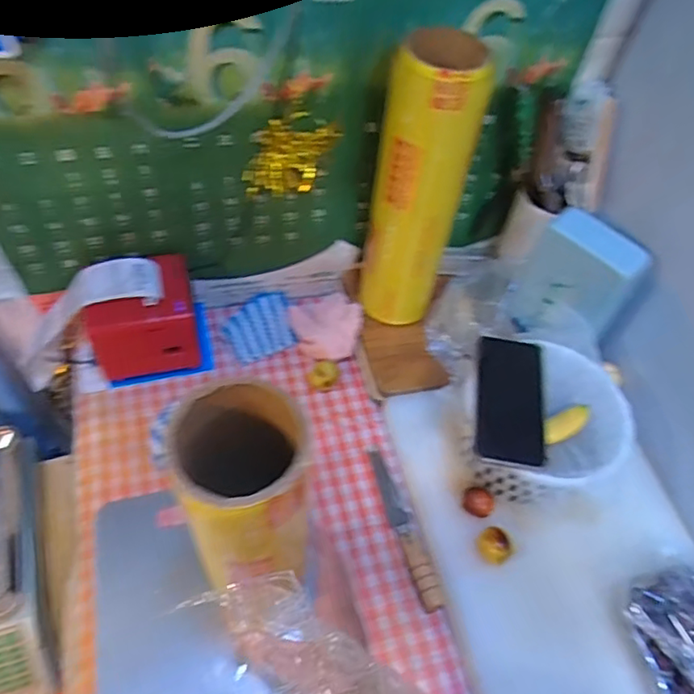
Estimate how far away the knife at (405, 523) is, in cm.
69.1
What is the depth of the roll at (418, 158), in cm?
71.8
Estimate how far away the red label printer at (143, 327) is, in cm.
75.8
